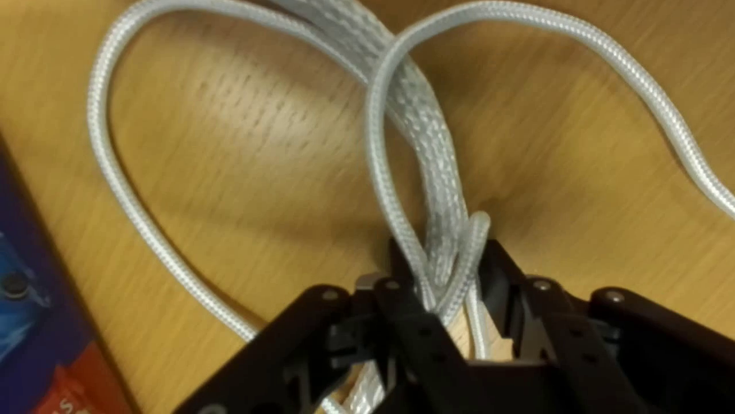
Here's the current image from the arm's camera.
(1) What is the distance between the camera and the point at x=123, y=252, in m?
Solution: Somewhere near 0.169 metres.
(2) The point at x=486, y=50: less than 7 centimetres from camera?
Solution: No
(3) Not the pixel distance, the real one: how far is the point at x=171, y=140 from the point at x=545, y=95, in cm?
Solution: The distance is about 13.7 centimetres.
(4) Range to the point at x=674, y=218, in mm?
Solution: Maybe 164 millimetres.
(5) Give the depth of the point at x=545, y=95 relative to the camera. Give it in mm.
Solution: It's roughly 150 millimetres from the lens.
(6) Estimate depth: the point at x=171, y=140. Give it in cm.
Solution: About 15.6 centimetres.
